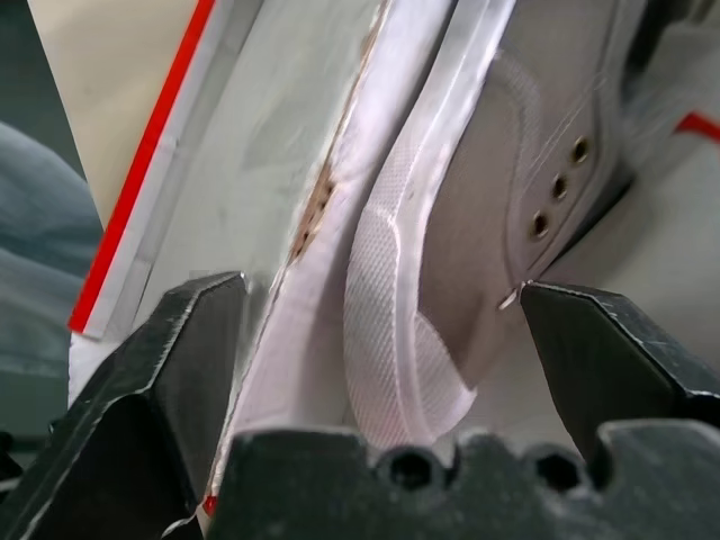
<question>Estimate how far from the lens the spot at (x=216, y=47) is.</question>
<answer>22.0 cm</answer>
<question>The spot at (x=353, y=149) and the spot at (x=617, y=413): which of them is farther from the lens?</question>
<answer>The spot at (x=353, y=149)</answer>
<question>Give an estimate of the distance between the spot at (x=353, y=149) and the spot at (x=374, y=399).</question>
<answer>5.6 cm</answer>
<question>depth from camera for the spot at (x=173, y=360)</question>
<answer>6.4 cm</answer>
